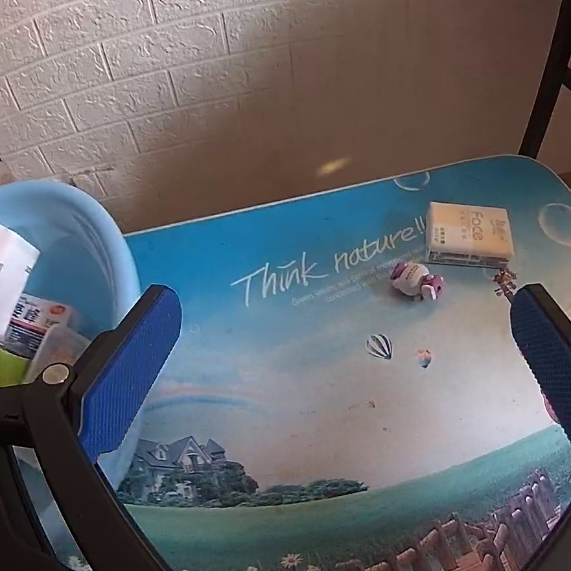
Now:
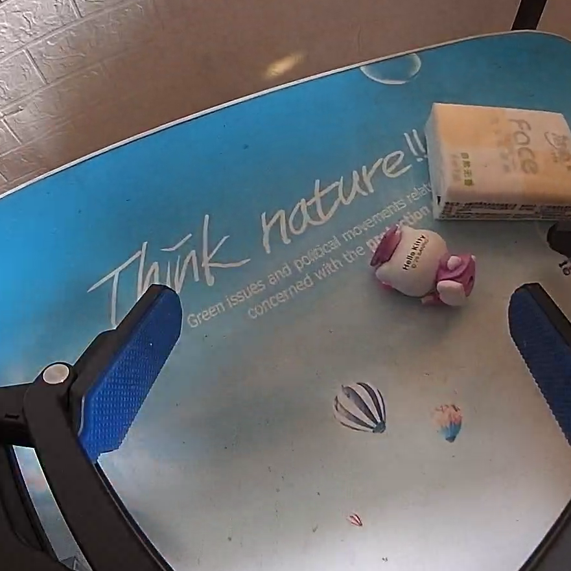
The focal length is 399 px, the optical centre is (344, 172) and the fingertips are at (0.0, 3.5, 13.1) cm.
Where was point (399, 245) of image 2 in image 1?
[404, 270]
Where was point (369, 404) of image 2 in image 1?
[384, 345]
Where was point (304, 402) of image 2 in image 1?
[351, 341]
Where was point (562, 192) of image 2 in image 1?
[495, 250]
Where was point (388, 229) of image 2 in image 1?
[401, 265]
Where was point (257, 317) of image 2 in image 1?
[331, 301]
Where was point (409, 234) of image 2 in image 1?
[410, 265]
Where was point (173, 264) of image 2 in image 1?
[284, 275]
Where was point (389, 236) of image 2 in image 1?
[399, 265]
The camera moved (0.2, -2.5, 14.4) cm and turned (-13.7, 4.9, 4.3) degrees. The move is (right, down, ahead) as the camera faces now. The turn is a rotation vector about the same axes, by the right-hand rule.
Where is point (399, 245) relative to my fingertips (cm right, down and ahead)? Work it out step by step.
Same point in image 1: (404, 270)
Lens distortion: small
Without the rotation = (404, 270) rotated by (13.7, -4.9, -4.3) degrees = (372, 169)
Parallax in y = 169 − 245 = -76 px
Pixels from centre = 169 − 172 = -3 px
Depth = (focal length × move down − pixels from centre × move ahead) / parallax = (399 × (-2.5) − (-3) × 14.4) / (-76) = (-997.5 − (-43.2)) / (-76) = -954.3 / (-76) = 12.6 cm
Right of the camera = (x − centre x) × depth / focal length = (399 − 344) × 12.6 / 399 = 1.7 cm
Down from the camera = (y − centre y) × depth / focal length = (245 − 172) × 12.6 / 399 = 2.3 cm
Offset = (right, down, depth) − fingertips = (1.7, 2.3, 12.6) − (0.0, 3.5, 13.1) = (1.7, -1.2, -0.5) cm
Between the fingers? maybe
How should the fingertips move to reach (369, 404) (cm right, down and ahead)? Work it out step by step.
Same point in image 1: (384, 345)
Lens distortion: large, but it has little effect on this depth
Without the rotation = (384, 345) rotated by (13.7, -4.9, -4.3) degrees = (357, 238)
Parallax in y = 238 − 404 = -166 px
Pixels from centre = 238 − 172 = 66 px
Depth = (focal length × move down − pixels from centre × move ahead) / parallax = (399 × (-2.5) − 66 × 14.4) / (-166) = (-997.5 − 950.4) / (-166) = -1947.9 / (-166) = 11.7 cm
Right of the camera ≈ 0.8 cm
Down from the camera ≈ 7.7 cm
Offset = (right, down, depth) − fingertips = (0.8, 7.7, 11.7) − (0.0, 3.5, 13.1) = (0.8, 4.2, -1.4) cm
Between the fingers? no
